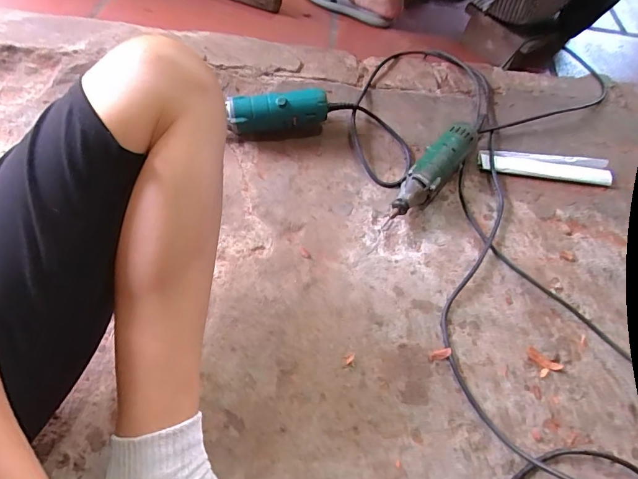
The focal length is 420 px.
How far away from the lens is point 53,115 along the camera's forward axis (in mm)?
350

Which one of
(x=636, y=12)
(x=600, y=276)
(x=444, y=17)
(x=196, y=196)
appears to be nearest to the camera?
(x=196, y=196)

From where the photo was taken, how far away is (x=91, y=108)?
0.34 m

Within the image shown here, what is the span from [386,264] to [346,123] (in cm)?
25.7

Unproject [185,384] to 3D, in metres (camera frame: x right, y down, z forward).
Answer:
(-0.116, 0.126, 0.365)

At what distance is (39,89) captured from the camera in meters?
0.67

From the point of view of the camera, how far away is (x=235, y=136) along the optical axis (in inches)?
26.18

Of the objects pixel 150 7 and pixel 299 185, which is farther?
pixel 150 7

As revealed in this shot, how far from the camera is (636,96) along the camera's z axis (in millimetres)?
750

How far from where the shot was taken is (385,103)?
704mm

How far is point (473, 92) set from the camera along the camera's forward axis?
721 millimetres

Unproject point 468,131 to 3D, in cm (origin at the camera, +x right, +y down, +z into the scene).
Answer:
(22.6, -16.3, 63.5)

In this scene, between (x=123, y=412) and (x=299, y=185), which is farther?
(x=299, y=185)

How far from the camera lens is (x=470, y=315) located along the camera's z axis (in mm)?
538

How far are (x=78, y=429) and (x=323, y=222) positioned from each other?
1.241 ft

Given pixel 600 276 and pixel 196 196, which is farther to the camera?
pixel 600 276

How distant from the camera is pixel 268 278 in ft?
1.80

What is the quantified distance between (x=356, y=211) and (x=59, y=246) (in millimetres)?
386

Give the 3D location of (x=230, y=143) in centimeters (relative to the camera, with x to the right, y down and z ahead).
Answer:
(-13.9, -15.2, 66.3)

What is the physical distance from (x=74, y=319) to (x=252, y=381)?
212 mm

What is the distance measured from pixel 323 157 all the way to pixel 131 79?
13.91 inches

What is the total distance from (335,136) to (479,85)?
0.27 metres

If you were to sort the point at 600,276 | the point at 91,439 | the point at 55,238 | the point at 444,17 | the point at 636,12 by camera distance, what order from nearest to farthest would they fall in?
the point at 55,238, the point at 91,439, the point at 600,276, the point at 444,17, the point at 636,12
